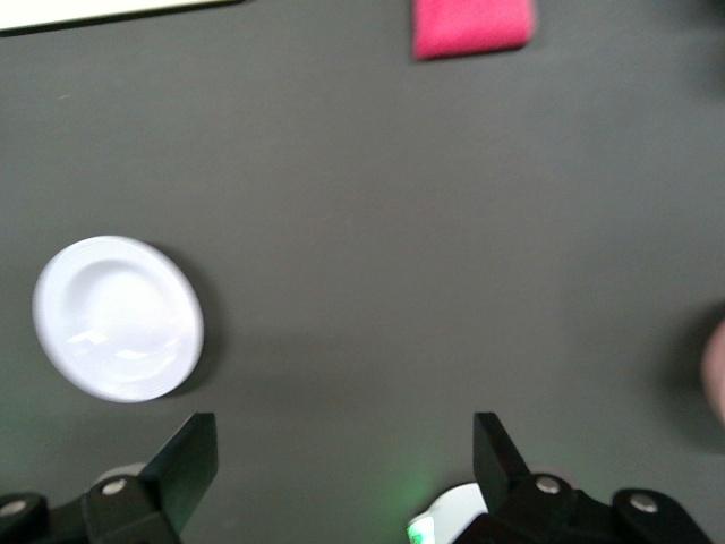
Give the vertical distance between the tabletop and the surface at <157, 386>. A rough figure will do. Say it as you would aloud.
Three centimetres.
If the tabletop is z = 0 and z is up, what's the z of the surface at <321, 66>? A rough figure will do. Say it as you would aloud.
Zero centimetres.
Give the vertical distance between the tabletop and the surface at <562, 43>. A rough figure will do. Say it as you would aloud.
Zero centimetres.
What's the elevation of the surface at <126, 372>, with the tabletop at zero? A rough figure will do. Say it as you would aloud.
Two centimetres.
